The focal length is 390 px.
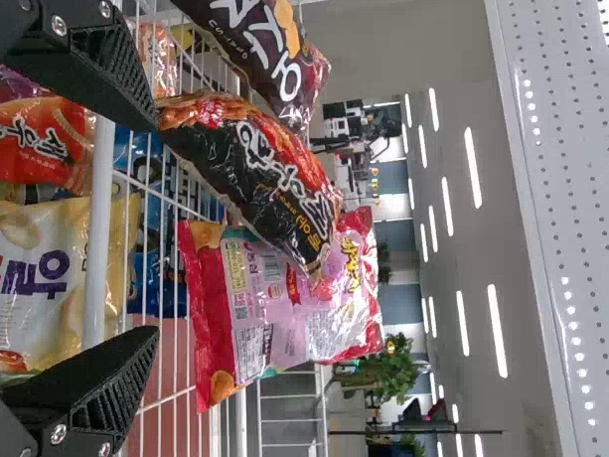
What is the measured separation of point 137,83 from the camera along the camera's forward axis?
0.149 meters

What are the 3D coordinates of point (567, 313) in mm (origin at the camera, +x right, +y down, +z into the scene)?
(271, 88, 394)

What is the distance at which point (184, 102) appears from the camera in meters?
0.336

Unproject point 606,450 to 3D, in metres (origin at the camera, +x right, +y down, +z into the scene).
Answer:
(0.289, 0.213, 0.366)

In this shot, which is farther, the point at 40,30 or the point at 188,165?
the point at 188,165

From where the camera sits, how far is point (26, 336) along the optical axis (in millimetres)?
343

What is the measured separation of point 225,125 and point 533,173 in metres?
0.337

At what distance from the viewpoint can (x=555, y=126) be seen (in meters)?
0.433

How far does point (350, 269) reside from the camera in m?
0.434

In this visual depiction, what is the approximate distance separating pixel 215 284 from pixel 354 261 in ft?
0.525

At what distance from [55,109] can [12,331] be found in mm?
221

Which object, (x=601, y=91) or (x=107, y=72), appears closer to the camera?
(x=107, y=72)

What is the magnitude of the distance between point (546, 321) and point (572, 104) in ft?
0.809

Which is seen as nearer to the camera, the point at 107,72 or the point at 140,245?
the point at 107,72

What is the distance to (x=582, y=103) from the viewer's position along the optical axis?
43.2cm

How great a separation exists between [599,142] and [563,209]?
0.087m

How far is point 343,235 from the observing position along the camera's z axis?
17.51 inches

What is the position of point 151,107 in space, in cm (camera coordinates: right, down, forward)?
(-6.2, -5.0, 16.1)

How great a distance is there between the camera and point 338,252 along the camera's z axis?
432mm

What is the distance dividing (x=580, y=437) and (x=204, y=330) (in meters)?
0.377

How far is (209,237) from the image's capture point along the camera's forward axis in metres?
0.369
